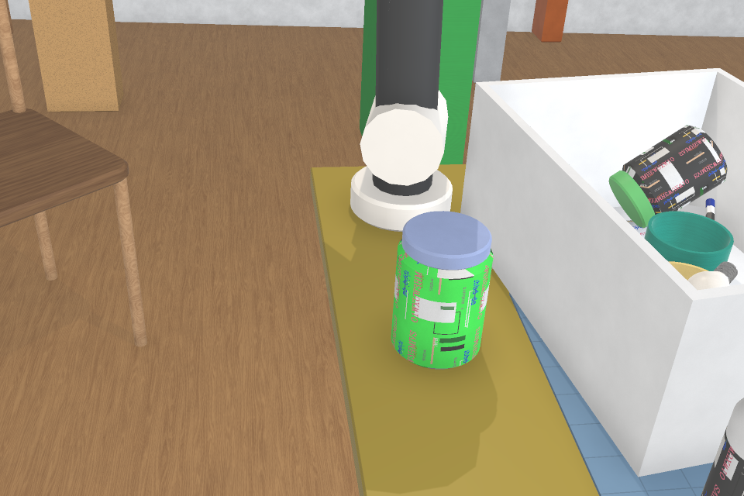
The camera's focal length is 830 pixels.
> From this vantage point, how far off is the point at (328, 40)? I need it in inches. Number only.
149.8
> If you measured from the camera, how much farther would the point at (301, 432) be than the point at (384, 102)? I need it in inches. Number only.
32.0
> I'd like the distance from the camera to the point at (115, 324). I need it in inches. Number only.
78.3
